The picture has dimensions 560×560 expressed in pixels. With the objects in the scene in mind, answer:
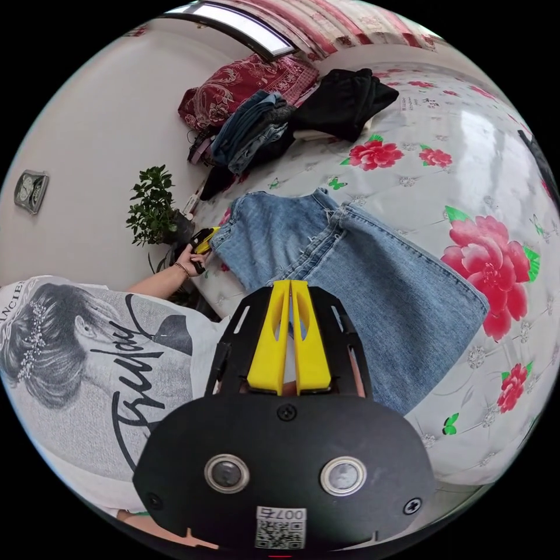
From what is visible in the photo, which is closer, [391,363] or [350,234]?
[391,363]

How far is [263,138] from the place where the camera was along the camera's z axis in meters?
0.505

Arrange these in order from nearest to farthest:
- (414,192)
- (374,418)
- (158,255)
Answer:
(374,418), (414,192), (158,255)

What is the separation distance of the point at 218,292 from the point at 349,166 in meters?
0.565

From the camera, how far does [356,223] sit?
275mm

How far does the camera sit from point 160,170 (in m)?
0.622

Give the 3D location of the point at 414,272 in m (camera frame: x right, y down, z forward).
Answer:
(0.192, -0.012, 0.187)

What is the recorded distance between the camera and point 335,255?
0.311 m

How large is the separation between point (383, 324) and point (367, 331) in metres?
0.026

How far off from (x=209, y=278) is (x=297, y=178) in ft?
1.602

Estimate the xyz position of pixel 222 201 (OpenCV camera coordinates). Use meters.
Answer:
(-0.322, -0.438, 0.831)

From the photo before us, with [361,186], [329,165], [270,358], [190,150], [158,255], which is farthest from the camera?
[158,255]

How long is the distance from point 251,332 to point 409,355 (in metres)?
0.215

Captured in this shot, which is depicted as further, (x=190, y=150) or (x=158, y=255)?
(x=158, y=255)

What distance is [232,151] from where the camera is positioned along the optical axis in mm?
565

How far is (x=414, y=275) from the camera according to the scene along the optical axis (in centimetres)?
18.6

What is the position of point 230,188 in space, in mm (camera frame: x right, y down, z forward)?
(-282, -518, 824)

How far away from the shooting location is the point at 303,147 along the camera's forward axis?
1.763ft

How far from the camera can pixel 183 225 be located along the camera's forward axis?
2.772ft

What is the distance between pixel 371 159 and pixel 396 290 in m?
0.373

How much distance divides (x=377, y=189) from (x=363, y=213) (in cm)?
9.7

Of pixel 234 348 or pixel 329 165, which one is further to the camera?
pixel 329 165

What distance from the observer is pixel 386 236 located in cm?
23.2
